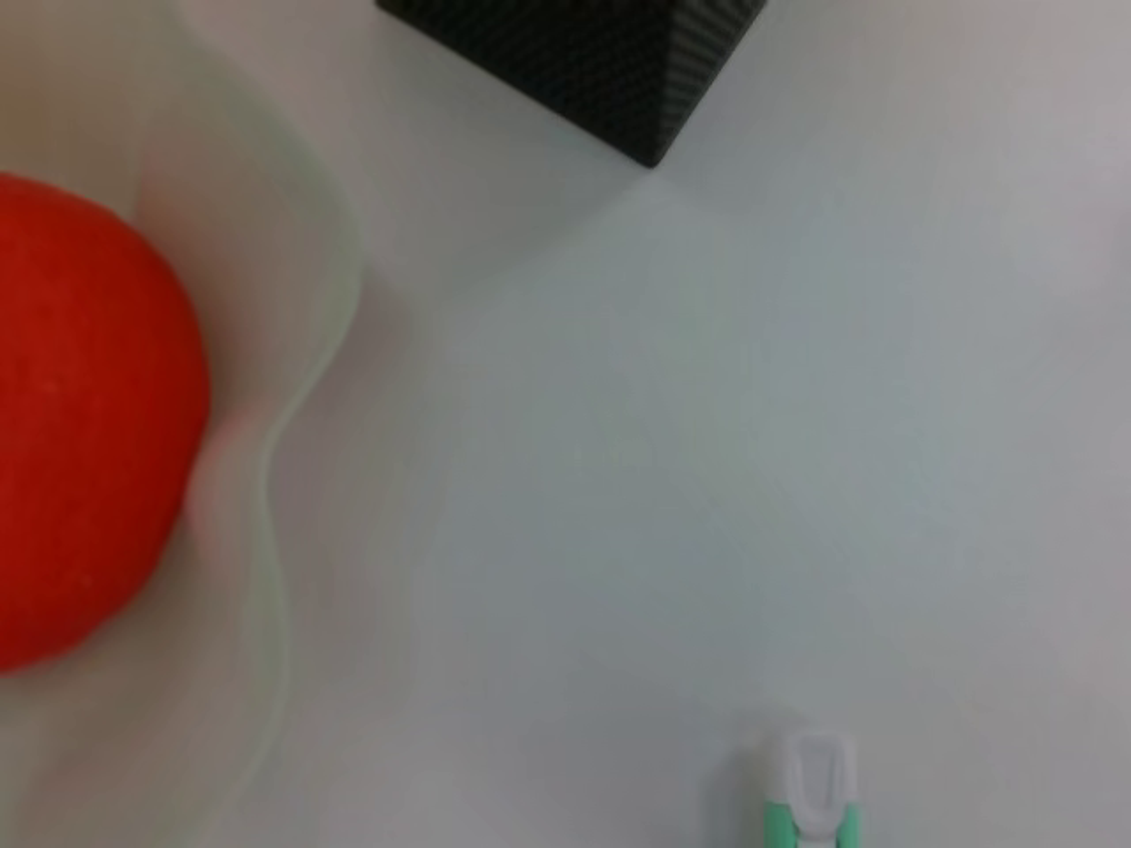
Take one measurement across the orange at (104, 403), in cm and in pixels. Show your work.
True size ≈ 7.1 cm
Edge pixels: (104, 209), (104, 620)
Apparent size = 620 − 209 = 411 px
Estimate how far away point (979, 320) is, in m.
0.21
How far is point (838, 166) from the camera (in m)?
0.22
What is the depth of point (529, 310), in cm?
21.8
